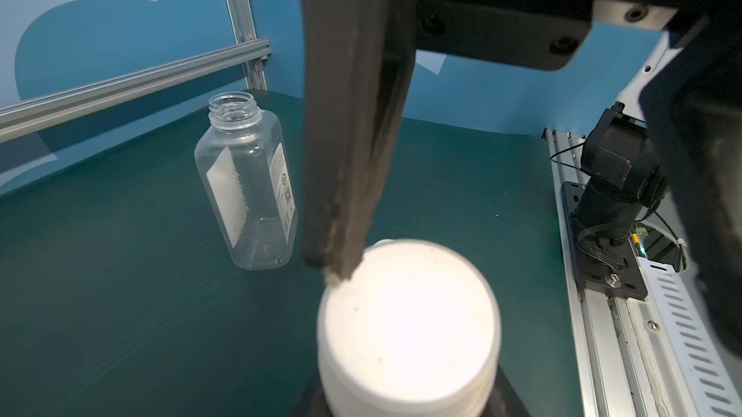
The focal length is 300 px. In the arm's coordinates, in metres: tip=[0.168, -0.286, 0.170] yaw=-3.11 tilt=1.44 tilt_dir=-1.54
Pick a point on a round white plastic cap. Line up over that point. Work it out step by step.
Round white plastic cap: at (406, 333)
Going straight down, the gripper lands at: (412, 360)
Error right in the image ≈ -0.003 m
Error up in the image ≈ -0.015 m (as if seen from straight overhead; perspective puts the point's pixel above the landing spot)
Image right, in the arm's axes = (cos(yaw), sin(yaw)) = (cos(-3.11), sin(-3.11)) = (-1.000, -0.032)
Image up, in the arm's axes = (-sin(yaw), cos(yaw)) = (0.032, -1.000)
Move = error right · image right + error up · image up = -0.003 · (-1.000, -0.032) + (-0.015) · (0.032, -1.000) = (0.003, 0.015) m
Target = tip + move = (0.168, -0.286) + (0.003, 0.015) = (0.171, -0.271) m
Length of the move = √(0.003² + 0.015²) = 0.015 m
Lined up before the move (within 0.02 m)? 0.015 < 0.02, so yes
